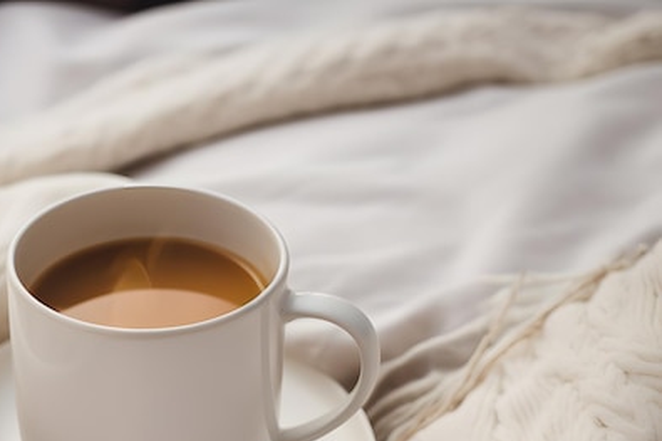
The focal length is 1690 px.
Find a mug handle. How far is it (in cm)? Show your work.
Location: (362, 346)
Endpoints: (325, 433), (341, 299)
Size in pixels = sqrt((341 - 325)**2 + (433 - 299)**2) = 135 px
True size ~ 4.2 cm
Depth = focal length * true size / size in pixels = 1690 * 4.2 / 135 = 52.6 cm
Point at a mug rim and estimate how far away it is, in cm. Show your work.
Location: (151, 331)
Endpoints: (7, 260), (289, 267)
Size in pixels = sqrt((289 - 7)**2 + (267 - 260)**2) = 282 px
True size ~ 8.5 cm
Depth = focal length * true size / size in pixels = 1690 * 8.5 / 282 = 50.9 cm
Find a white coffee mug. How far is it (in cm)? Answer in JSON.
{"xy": [160, 383], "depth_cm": 49.9}
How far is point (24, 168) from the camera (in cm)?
70.0
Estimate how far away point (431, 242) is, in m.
0.648
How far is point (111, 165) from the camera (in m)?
0.708
